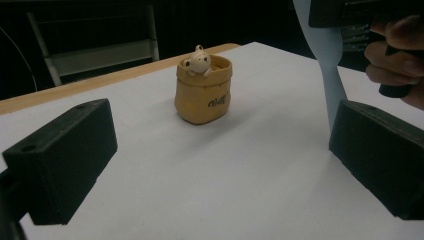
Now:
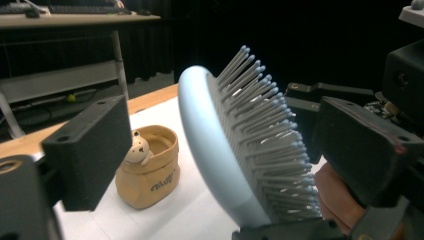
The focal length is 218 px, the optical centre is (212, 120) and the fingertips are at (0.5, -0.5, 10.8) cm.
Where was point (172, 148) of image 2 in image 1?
[228, 69]
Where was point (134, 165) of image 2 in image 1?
[197, 76]
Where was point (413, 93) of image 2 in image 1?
out of view
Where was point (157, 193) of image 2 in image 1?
[212, 111]
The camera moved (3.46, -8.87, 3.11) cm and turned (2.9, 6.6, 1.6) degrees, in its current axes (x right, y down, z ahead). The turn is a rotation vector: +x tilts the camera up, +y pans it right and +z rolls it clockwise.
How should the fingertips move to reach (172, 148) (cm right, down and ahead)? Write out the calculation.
Match in image 1: (228, 69)
Lens distortion: small
Corrected for the turn = (228, 69) rotated by (-2.9, -6.6, -1.6) degrees = (202, 81)
Parallax in y = 81 − 148 = -67 px
Pixels from centre = 81 − 120 = -39 px
Depth = (focal length × move down − pixels from centre × move ahead) / parallax = (218 × (-8.87) − (-39) × 3.11) / (-67) = (-1933.66 − (-121.29)) / (-67) = -1812.37 / (-67) = 27.1 cm
Right of the camera = (x − centre x) × depth / focal length = (172 − 212) × 27.1 / 218 = -5.0 cm
Down from the camera = (y − centre y) × depth / focal length = (148 − 120) × 27.1 / 218 = 3.5 cm
Offset = (right, down, depth) − fingertips = (-5.0, 3.5, 27.1) − (0.5, -0.5, 10.8) = (-5.5, 4.0, 16.3) cm
Would the fingertips close on that exact spot? no
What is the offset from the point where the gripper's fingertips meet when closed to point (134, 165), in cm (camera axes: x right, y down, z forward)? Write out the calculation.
Match in image 1: (197, 76)
Lens distortion: small
Corrected for the turn = (197, 76) rotated by (-2.9, -6.6, -1.6) degrees = (171, 88)
Parallax in y = 88 − 165 = -77 px
Pixels from centre = 88 − 120 = -32 px
Depth = (focal length × move down − pixels from centre × move ahead) / parallax = (218 × (-8.87) − (-32) × 3.11) / (-77) = (-1933.66 − (-99.52)) / (-77) = -1834.14 / (-77) = 23.8 cm
Right of the camera = (x − centre x) × depth / focal length = (134 − 212) × 23.8 / 218 = -8.5 cm
Down from the camera = (y − centre y) × depth / focal length = (165 − 120) × 23.8 / 218 = 4.9 cm
Offset = (right, down, depth) − fingertips = (-8.5, 4.9, 23.8) − (0.5, -0.5, 10.8) = (-9.0, 5.4, 13.0) cm
Would the fingertips close on that exact spot? no
